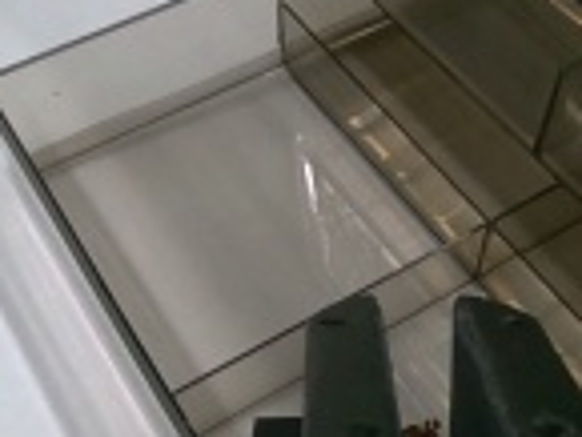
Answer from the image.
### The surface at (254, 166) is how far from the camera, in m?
0.192 m

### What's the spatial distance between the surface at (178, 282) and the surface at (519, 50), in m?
0.078 m

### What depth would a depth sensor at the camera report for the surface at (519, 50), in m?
0.136 m

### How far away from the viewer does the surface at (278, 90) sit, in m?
0.207 m

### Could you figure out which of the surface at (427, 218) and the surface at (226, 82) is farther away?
the surface at (226, 82)

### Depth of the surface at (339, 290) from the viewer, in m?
0.171 m

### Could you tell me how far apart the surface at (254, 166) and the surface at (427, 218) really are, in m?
0.040 m

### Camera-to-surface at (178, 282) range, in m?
0.173 m

